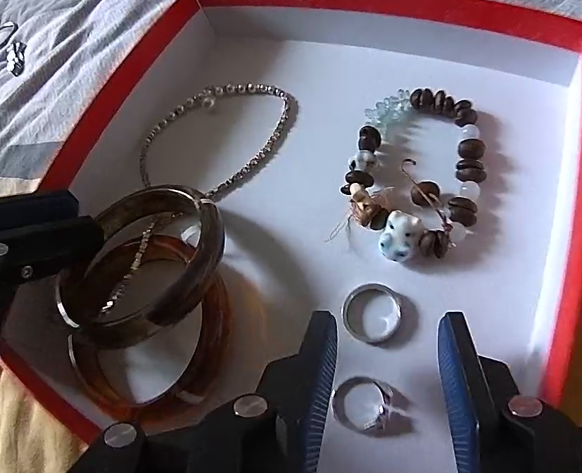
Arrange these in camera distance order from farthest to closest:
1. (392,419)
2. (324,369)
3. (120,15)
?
(120,15) > (392,419) > (324,369)

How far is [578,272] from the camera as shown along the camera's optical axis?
95 mm

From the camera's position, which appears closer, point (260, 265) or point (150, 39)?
point (260, 265)

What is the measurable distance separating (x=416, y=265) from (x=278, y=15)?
143 millimetres

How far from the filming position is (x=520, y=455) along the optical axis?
63mm

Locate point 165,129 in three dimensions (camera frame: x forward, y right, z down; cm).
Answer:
(20.9, -6.5, -5.2)

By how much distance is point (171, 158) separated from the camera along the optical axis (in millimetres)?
199

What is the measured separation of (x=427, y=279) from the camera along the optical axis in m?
0.142

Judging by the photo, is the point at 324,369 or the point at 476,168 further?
the point at 476,168

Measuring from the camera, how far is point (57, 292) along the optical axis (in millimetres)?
158

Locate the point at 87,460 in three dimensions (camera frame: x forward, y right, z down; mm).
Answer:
(67, -40, 41)

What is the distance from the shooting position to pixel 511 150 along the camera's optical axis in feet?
0.498

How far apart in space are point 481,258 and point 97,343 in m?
0.140

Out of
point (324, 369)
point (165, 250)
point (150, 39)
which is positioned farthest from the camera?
point (150, 39)

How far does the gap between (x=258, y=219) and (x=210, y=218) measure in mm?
22

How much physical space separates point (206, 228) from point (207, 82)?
0.098 meters

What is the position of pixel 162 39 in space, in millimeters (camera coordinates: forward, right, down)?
(204, -71, -100)

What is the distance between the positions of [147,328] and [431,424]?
96 millimetres

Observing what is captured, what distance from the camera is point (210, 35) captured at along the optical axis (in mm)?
226

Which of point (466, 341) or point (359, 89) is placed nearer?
point (466, 341)

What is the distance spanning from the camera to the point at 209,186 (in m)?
0.186

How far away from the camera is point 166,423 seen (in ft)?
0.473

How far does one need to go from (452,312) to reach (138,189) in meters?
0.150
